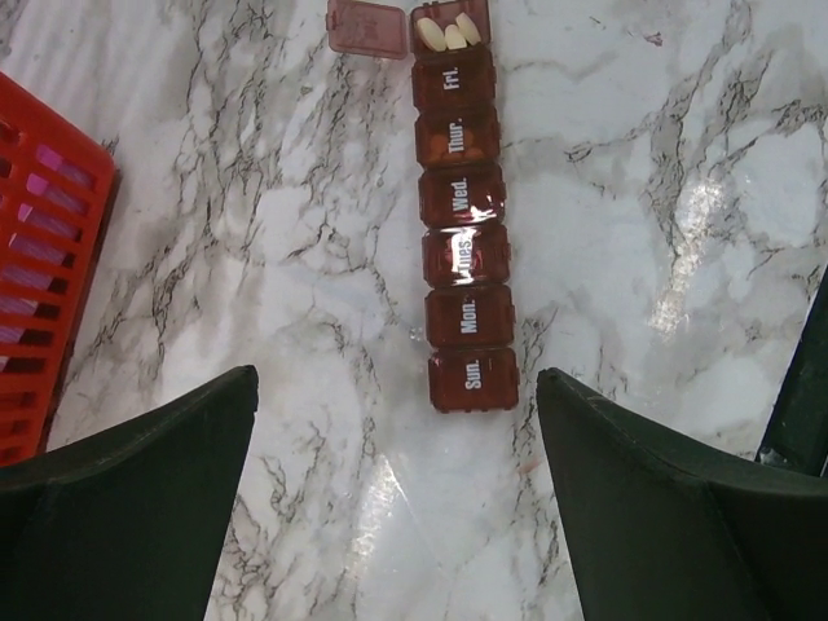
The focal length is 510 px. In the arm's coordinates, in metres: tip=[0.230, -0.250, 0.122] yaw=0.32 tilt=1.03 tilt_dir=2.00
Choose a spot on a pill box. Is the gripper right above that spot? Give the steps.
Pill box: pixel (470, 381)
Where the gripper would land: (435, 384)
Error right in the image: about 0.015 m
Error up in the image: about 0.001 m
Image right, in the arm's axes = (cos(yaw), sin(yaw)) = (cos(0.32), sin(0.32)) = (0.949, 0.315)
Image up, in the arm's axes = (-sin(yaw), cos(yaw)) = (-0.315, 0.949)
Move = error right * image right + error up * image up = 0.015 * (0.949, 0.315) + 0.001 * (-0.315, 0.949) = (0.014, 0.006) m
Target = tip + move = (0.230, -0.250) + (0.014, 0.006) = (0.244, -0.244) m
Distance to move = sqrt(0.014^2 + 0.006^2) = 0.015 m
Lined up (within 0.02 m)? 0.015 < 0.02, so yes
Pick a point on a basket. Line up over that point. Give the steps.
Basket: pixel (58, 177)
Where the gripper would land: (435, 384)
Error right in the image: about -0.181 m
Error up in the image: about 0.100 m
Image right, in the arm's axes = (cos(yaw), sin(yaw)) = (cos(0.32), sin(0.32)) = (0.949, 0.315)
Image up, in the arm's axes = (-sin(yaw), cos(yaw)) = (-0.315, 0.949)
Move = error right * image right + error up * image up = -0.181 * (0.949, 0.315) + 0.100 * (-0.315, 0.949) = (-0.203, 0.038) m
Target = tip + move = (0.230, -0.250) + (-0.203, 0.038) = (0.027, -0.212) m
Distance to move = sqrt((-0.203)^2 + 0.038^2) = 0.207 m
Lined up to begin with (within 0.02 m)? 0.207 >= 0.02, so no
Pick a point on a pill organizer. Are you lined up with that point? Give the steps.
Pill organizer: pixel (467, 252)
Where the gripper would land: (435, 384)
Error right in the image: about 0.015 m
Error up in the image: about 0.059 m
Image right, in the arm's axes = (cos(yaw), sin(yaw)) = (cos(0.32), sin(0.32)) = (0.949, 0.315)
Image up, in the arm's axes = (-sin(yaw), cos(yaw)) = (-0.315, 0.949)
Move = error right * image right + error up * image up = 0.015 * (0.949, 0.315) + 0.059 * (-0.315, 0.949) = (-0.004, 0.061) m
Target = tip + move = (0.230, -0.250) + (-0.004, 0.061) = (0.226, -0.189) m
Distance to move = sqrt((-0.004)^2 + 0.061^2) = 0.061 m
Lined up (within 0.02 m)? 0.061 >= 0.02, so no
